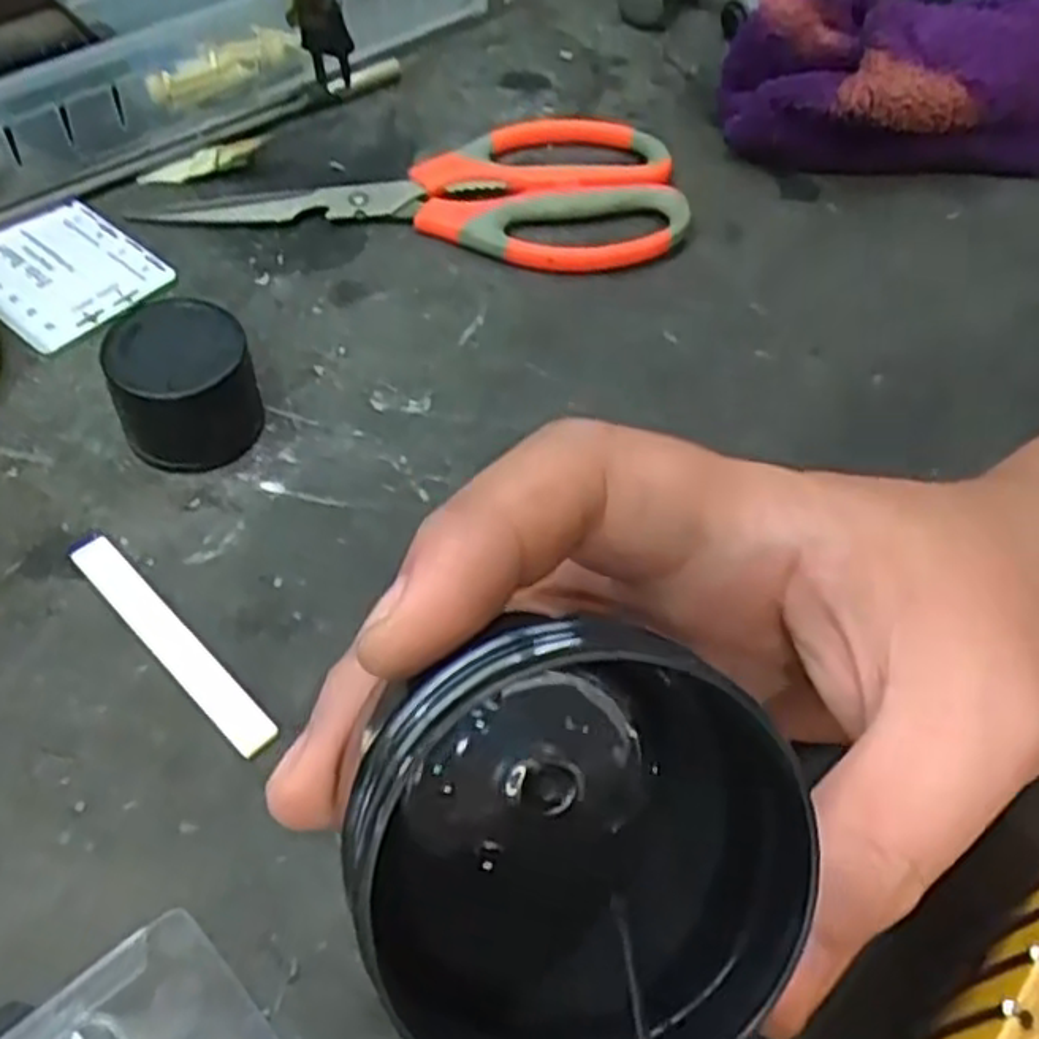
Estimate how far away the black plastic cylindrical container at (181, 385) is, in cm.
29.2
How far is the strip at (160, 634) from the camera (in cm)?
26.0
